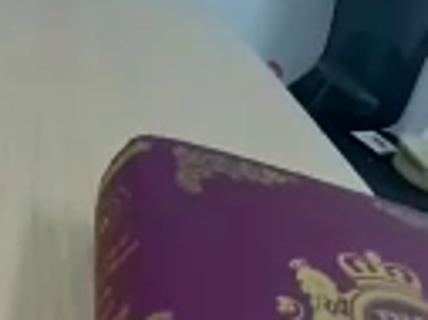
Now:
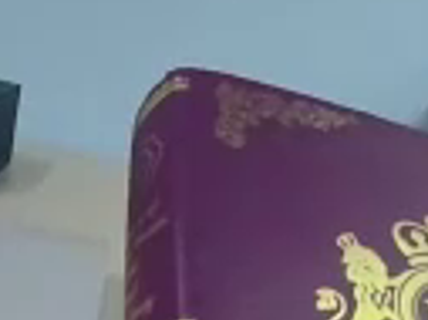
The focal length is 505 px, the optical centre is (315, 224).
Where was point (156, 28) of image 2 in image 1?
out of view
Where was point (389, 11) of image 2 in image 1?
out of view
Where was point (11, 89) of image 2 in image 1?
out of view
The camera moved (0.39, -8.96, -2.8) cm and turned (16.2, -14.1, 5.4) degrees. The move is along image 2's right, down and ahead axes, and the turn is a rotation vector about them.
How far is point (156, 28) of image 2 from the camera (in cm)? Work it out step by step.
In image 1: out of view, so can't triangulate
Depth by eye ≈ 137.0 cm
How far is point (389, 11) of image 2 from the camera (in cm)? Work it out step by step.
In image 1: out of view, so can't triangulate
Depth by eye ≈ 151.9 cm
